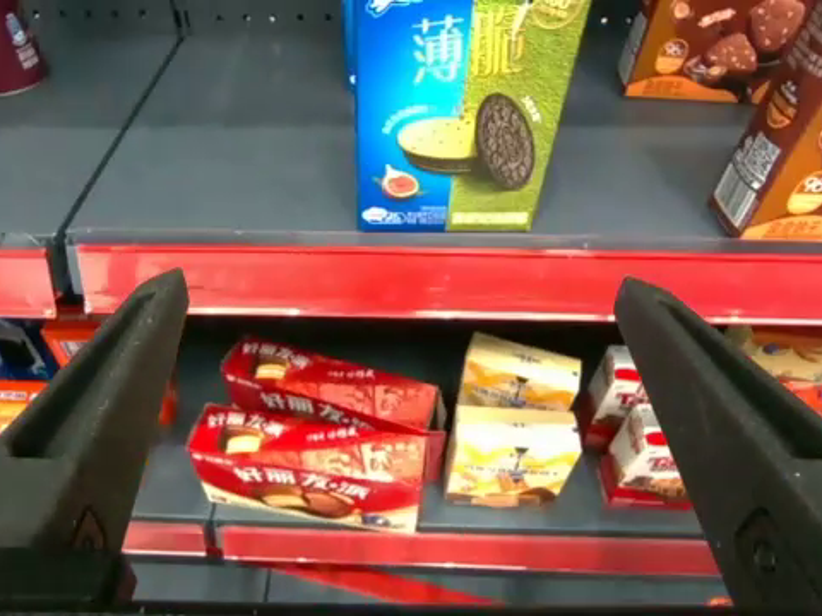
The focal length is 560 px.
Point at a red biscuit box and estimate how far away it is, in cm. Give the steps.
Pixel: (321, 471)
Opposite edges: (189, 450), (421, 485)
Apparent size = √((421 - 189)² + (485 - 450)²) = 235 px
Actual size ≈ 22.8 cm
Distance from the camera = focal length × actual size / apparent size = 560 × 22.8 / 235 = 54.3 cm
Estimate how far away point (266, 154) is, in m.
0.367
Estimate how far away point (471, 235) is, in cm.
30.7
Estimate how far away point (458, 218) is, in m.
0.300
